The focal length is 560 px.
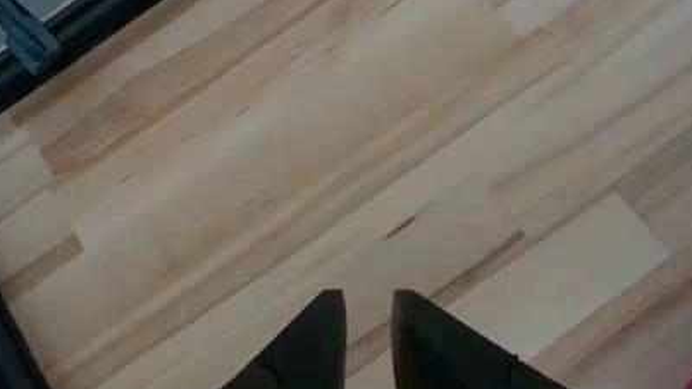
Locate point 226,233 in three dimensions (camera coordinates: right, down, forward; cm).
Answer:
(-6.7, 2.2, 30.8)

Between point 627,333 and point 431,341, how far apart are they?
24.1cm

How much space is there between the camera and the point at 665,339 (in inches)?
10.91

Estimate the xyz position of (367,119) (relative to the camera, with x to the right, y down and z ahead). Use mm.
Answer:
(12, -42, 319)

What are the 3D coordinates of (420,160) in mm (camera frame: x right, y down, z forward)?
(41, -18, 311)

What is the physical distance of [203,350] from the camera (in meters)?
0.292

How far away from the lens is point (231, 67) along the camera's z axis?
335mm

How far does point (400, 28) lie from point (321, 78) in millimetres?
55

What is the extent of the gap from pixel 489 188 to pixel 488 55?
78 millimetres

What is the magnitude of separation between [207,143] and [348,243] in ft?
0.334

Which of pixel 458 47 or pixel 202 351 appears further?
pixel 458 47

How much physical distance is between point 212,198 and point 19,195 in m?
0.120

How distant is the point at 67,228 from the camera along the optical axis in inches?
12.44

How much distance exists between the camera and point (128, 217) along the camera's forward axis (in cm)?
31.5

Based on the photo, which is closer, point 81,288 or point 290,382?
point 290,382

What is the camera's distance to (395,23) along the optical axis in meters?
0.333

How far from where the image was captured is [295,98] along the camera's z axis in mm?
326

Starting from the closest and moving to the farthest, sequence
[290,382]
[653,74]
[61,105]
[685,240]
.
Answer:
[290,382] < [685,240] < [653,74] < [61,105]

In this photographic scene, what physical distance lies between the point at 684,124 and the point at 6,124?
39.2 cm

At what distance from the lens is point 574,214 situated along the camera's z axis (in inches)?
11.68

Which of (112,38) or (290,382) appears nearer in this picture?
(290,382)

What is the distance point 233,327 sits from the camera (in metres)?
0.294

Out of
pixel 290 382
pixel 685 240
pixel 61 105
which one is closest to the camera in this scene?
pixel 290 382
